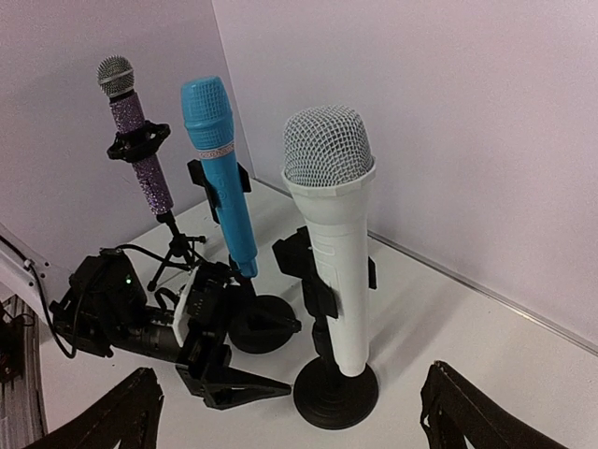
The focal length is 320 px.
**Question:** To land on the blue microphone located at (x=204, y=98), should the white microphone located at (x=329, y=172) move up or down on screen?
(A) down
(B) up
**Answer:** (B)

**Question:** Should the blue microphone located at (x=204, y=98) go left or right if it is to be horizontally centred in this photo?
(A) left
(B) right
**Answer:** (B)

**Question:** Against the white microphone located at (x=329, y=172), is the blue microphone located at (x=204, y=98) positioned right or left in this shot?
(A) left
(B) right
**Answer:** (A)

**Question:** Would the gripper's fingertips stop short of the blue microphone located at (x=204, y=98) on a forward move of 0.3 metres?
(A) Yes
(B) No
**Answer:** (B)

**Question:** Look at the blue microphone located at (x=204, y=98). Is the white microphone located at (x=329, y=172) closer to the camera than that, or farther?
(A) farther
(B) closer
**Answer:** (B)

